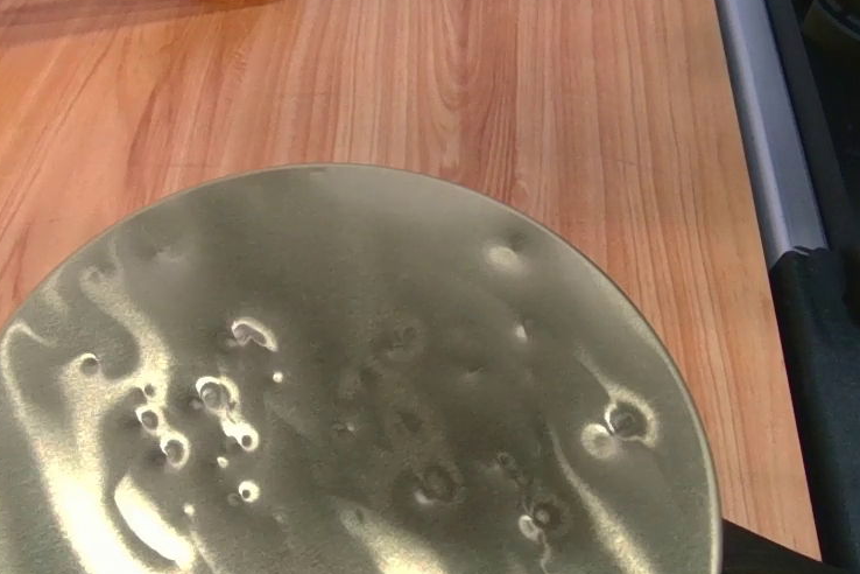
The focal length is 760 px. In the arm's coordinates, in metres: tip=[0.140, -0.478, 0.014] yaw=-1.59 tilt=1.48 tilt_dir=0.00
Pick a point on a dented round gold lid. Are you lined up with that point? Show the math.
Dented round gold lid: at (326, 517)
Where the gripper would land if lowered vertically: (326, 450)
Error right in the image ≈ 0.010 m
Error up in the image ≈ -0.041 m
Image right, in the arm's axes = (cos(yaw), sin(yaw)) = (cos(-1.59), sin(-1.59)) = (-0.019, -1.000)
Image up, in the arm's axes = (-sin(yaw), cos(yaw)) = (1.000, -0.019)
Move = error right · image right + error up · image up = 0.010 · (-0.019, -1.000) + (-0.041) · (1.000, -0.019) = (-0.041, -0.009) m
Target = tip + move = (0.140, -0.478) + (-0.041, -0.009) = (0.099, -0.487) m
Length of the move = √((-0.041)² + (-0.009)²) = 0.042 m
Lined up (within 0.02 m)? 0.042 ≥ 0.02, so no
